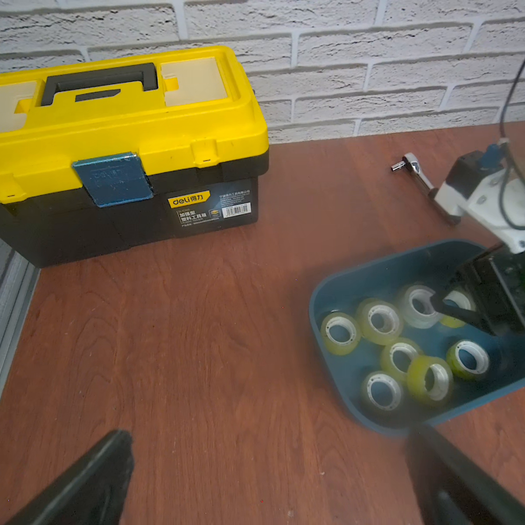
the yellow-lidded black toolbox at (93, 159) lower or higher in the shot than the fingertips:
higher
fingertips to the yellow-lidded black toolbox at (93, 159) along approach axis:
267 mm
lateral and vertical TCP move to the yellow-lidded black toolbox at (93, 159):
left 191 mm, up 45 mm
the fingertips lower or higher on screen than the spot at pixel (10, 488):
higher
